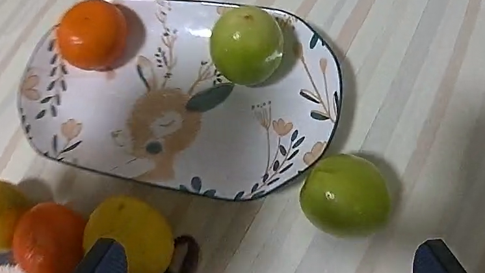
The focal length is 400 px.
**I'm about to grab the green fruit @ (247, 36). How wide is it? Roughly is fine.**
5 cm.

